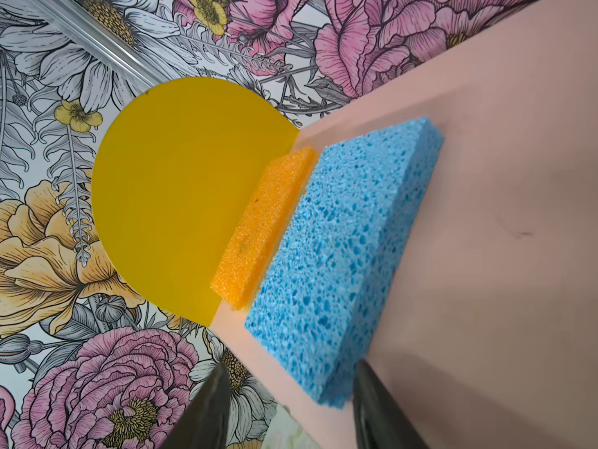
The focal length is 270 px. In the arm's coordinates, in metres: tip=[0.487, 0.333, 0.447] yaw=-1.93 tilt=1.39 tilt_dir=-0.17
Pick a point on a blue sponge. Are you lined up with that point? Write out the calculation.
Blue sponge: pixel (313, 315)
Where the gripper would land, going straight down: (318, 388)
Offset right in the image ≈ 0.002 m
Offset up in the image ≈ 0.027 m
Image right, in the arm's axes = (cos(yaw), sin(yaw)) = (cos(-1.93), sin(-1.93)) = (-0.352, -0.936)
Image up, in the arm's axes = (-sin(yaw), cos(yaw)) = (0.936, -0.352)
Move = offset right * image right + offset up * image up = 0.002 * (-0.352, -0.936) + 0.027 * (0.936, -0.352) = (0.025, -0.011) m
Target = tip + move = (0.487, 0.333) + (0.025, -0.011) = (0.512, 0.322) m
Distance to move = sqrt(0.025^2 + (-0.011)^2) = 0.027 m
Lined up (within 0.02 m)? 0.027 >= 0.02, so no
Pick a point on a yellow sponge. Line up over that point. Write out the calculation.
Yellow sponge: pixel (259, 230)
Where the gripper would land, going straight down: (318, 388)
Offset right in the image ≈ -0.041 m
Offset up in the image ≈ 0.107 m
Image right, in the arm's axes = (cos(yaw), sin(yaw)) = (cos(-1.93), sin(-1.93)) = (-0.352, -0.936)
Image up, in the arm's axes = (-sin(yaw), cos(yaw)) = (0.936, -0.352)
Move = offset right * image right + offset up * image up = -0.041 * (-0.352, -0.936) + 0.107 * (0.936, -0.352) = (0.115, 0.001) m
Target = tip + move = (0.487, 0.333) + (0.115, 0.001) = (0.602, 0.334) m
Distance to move = sqrt(0.115^2 + 0.001^2) = 0.115 m
Lined up before moving (within 0.02 m)? 0.115 >= 0.02, so no
